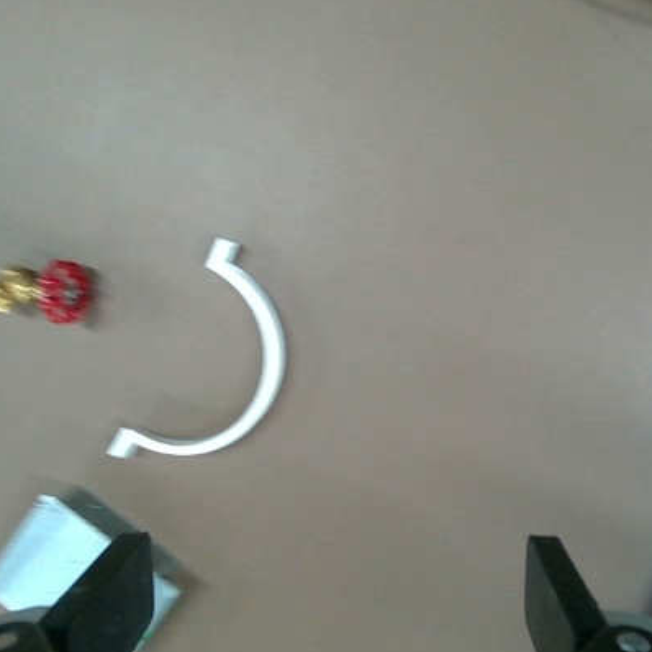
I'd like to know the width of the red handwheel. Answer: 1.6 inches
